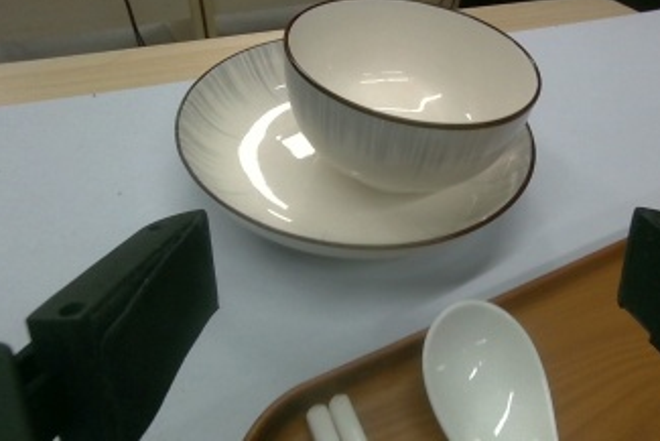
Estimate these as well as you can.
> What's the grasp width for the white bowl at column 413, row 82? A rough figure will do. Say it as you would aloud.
Ten centimetres
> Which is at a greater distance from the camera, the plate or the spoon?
The plate
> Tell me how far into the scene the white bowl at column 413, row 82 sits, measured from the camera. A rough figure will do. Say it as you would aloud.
Twenty-four centimetres
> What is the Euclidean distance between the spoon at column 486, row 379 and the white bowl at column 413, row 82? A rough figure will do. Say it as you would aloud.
Sixteen centimetres
